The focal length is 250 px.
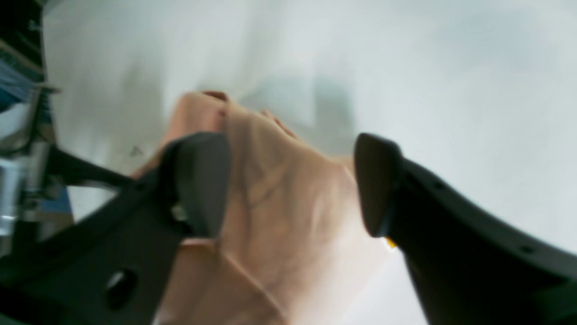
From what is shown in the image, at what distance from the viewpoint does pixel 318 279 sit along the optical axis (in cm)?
21.8

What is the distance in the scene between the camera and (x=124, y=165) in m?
0.31

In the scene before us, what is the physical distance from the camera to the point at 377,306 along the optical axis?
0.21m

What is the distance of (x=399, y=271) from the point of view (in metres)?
0.22

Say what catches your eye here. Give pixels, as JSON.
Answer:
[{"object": "T-shirt", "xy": [280, 203]}]

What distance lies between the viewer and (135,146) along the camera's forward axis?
31.6 centimetres

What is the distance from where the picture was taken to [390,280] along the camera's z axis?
0.22m

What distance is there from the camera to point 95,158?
1.066 feet

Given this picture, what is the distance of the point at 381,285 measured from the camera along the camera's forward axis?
0.22 metres
